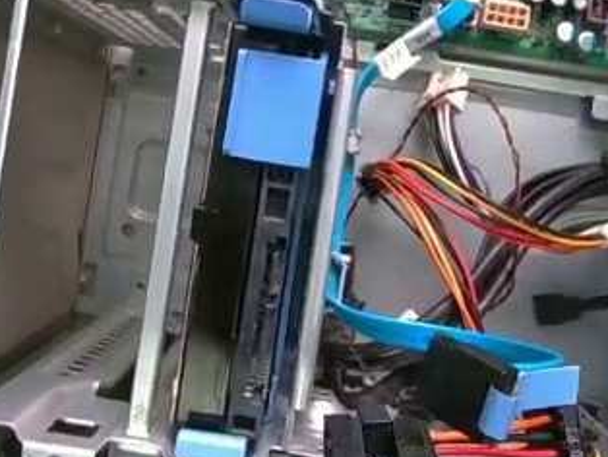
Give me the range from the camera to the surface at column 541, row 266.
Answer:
340 millimeters from the camera.
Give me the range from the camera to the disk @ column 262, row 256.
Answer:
192 millimeters from the camera.
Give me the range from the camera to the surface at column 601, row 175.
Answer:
283 millimeters from the camera.
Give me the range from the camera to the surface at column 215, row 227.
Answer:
191 millimeters from the camera.
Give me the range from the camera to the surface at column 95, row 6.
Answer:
236 millimeters from the camera.
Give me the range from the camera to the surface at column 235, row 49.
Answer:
186 millimeters from the camera.
